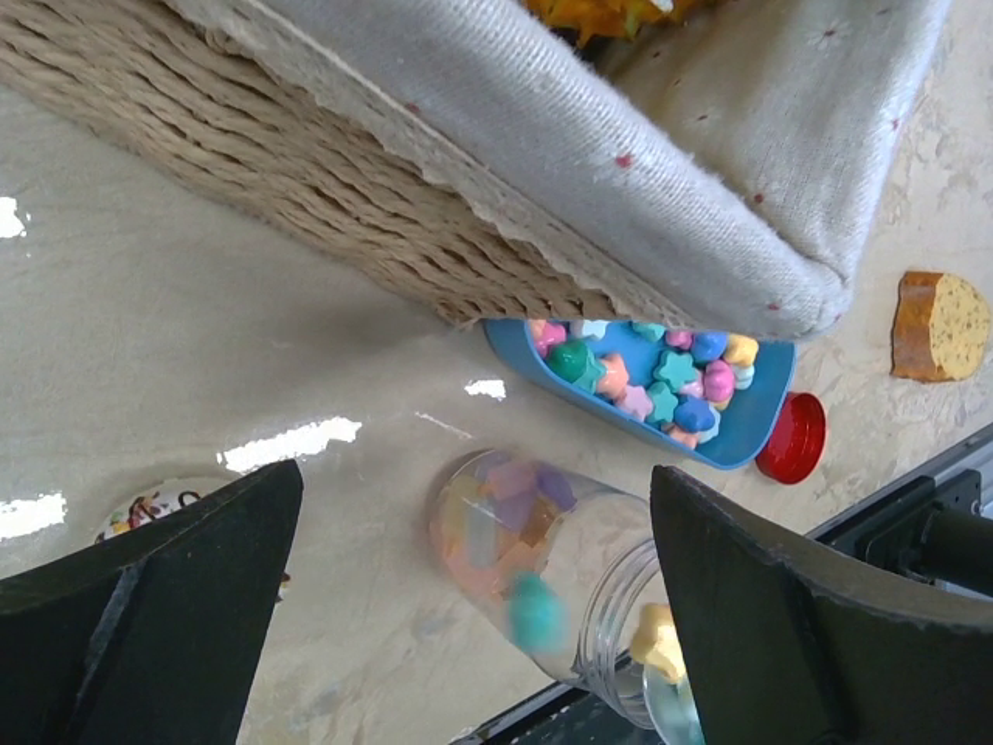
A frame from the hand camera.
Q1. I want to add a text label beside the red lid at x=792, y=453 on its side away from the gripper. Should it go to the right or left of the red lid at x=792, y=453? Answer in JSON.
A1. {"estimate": "right"}

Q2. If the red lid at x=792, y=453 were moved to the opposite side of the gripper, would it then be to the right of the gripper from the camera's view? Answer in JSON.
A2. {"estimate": "no"}

